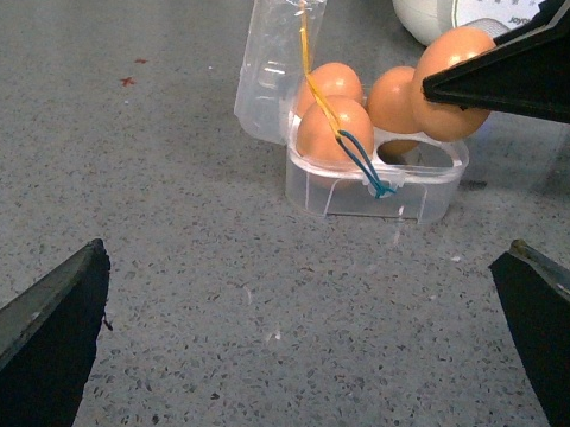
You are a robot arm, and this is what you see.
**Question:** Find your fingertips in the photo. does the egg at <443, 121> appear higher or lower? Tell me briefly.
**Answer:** In the photo, the egg at <443, 121> appears higher than the fingertips.

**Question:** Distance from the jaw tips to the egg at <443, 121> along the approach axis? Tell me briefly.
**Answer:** 13.8 cm more.

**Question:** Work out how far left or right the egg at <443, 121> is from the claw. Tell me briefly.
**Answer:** Just about 8.4 cm right.

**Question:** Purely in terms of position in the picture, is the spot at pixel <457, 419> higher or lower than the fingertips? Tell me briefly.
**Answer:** In the picture, the spot at pixel <457, 419> appears lower than the fingertips.

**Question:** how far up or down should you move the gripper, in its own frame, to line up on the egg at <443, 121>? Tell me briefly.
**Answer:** It's 3.4 cm down.

